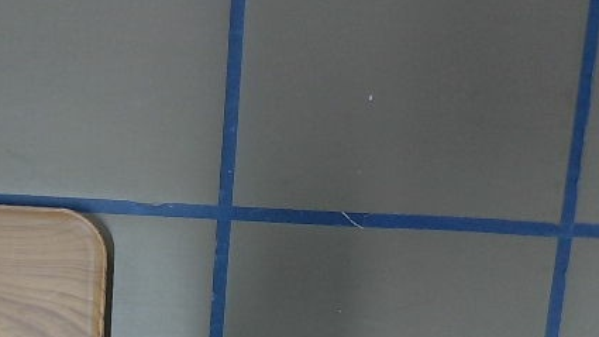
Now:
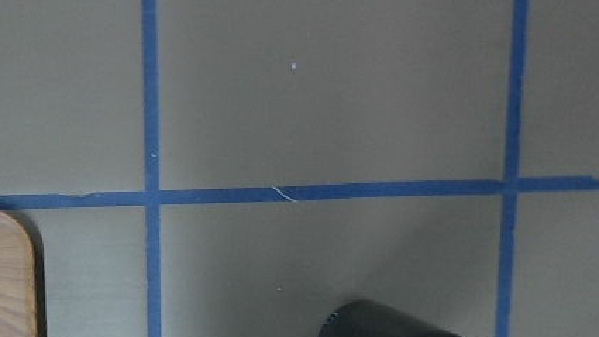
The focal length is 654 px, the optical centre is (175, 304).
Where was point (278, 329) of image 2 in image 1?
out of view
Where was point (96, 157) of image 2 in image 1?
[174, 169]
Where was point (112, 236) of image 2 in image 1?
[182, 246]
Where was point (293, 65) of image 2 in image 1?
[372, 98]
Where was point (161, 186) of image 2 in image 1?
[234, 202]
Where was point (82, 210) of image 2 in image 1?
[156, 220]
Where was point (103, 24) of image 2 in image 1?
[193, 43]
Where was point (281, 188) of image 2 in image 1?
[349, 213]
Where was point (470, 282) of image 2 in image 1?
[520, 318]
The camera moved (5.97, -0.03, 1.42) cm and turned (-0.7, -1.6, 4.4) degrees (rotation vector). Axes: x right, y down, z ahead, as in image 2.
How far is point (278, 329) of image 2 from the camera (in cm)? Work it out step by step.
Match in image 1: out of view, so can't triangulate
Depth by eye ≈ 46.7 cm
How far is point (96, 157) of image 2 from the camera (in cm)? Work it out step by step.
Match in image 1: (174, 169)
Lens distortion: small
Corrected for the turn = (174, 169) rotated by (0.7, 1.6, -4.4) degrees = (182, 160)
Disparity in x = 182 - 96 = 86 px
Pixels from centre = 182 - 175 = 7 px
Depth = (focal length * move right - pixels from centre * move ahead) / disparity = (654 * 5.97 - 7 * 1.42) / 86 = (3904.38 - 9.94) / 86 = 3894.44 / 86 = 45.3 cm
